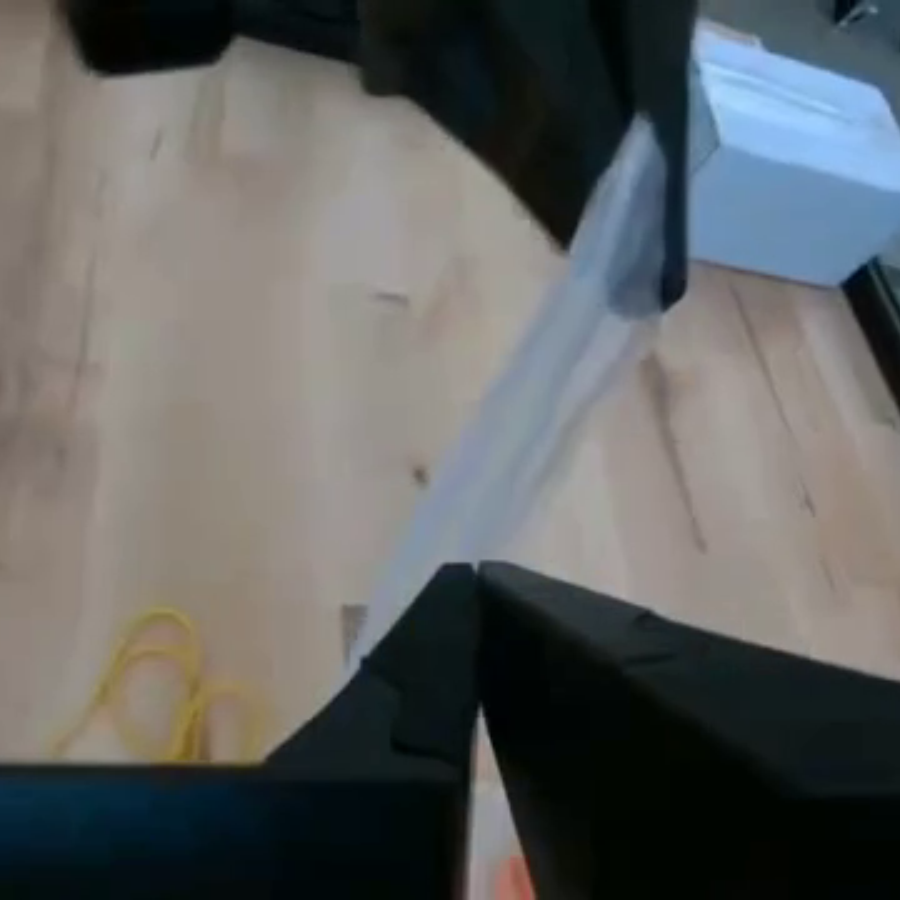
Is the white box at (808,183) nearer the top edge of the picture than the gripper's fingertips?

Yes.

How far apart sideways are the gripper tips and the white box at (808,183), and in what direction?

Right: 216 millimeters.

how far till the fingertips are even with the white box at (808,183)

370 millimeters.

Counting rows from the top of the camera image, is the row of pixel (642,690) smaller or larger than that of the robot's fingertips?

Larger.

